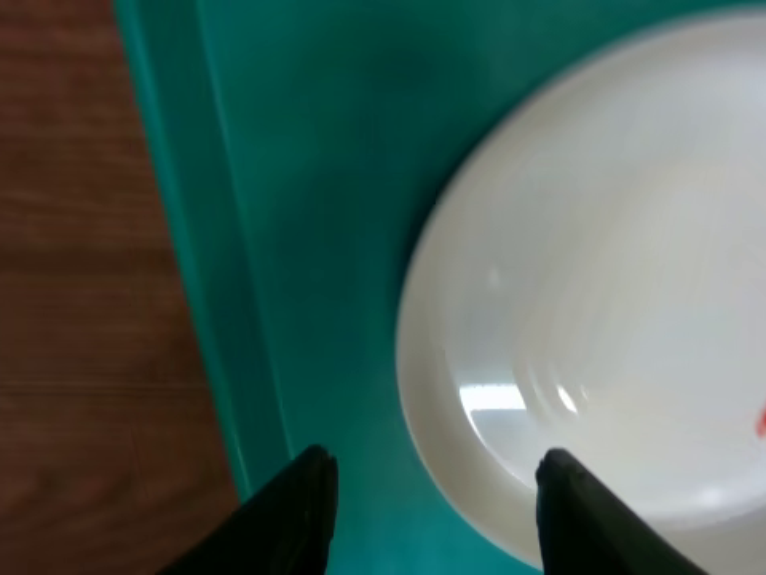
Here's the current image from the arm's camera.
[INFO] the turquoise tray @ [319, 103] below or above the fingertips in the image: above
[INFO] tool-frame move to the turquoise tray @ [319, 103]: 1 inch left; 2 inches up; 3 inches forward
